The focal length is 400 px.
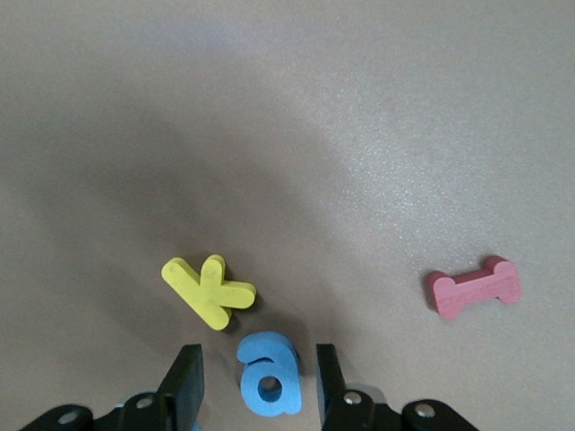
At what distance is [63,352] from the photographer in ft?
0.538

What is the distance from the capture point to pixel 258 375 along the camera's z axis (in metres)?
0.155

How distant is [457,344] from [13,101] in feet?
0.648

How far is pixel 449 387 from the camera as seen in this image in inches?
6.39

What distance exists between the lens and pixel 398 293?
15.8 centimetres

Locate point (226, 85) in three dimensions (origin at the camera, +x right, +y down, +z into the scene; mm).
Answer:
(-23, -48, 148)

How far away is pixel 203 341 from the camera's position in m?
0.162

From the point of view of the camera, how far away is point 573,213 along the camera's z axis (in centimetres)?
15.2

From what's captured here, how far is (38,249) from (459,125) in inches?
6.72

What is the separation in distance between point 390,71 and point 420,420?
0.376 ft

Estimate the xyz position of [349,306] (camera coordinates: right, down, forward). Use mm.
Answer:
(25, 36, 159)

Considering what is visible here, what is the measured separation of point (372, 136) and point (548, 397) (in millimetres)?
129

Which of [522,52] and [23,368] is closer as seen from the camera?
[522,52]

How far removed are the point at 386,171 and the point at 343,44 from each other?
0.161ft

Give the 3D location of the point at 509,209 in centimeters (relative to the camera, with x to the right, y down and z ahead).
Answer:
(8.5, -0.2, 15.2)

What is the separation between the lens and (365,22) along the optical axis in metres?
0.144

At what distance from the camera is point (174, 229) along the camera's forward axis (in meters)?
0.156

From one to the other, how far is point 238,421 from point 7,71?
0.166 metres

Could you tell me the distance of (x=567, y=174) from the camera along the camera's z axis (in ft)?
0.492

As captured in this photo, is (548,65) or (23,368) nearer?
(548,65)
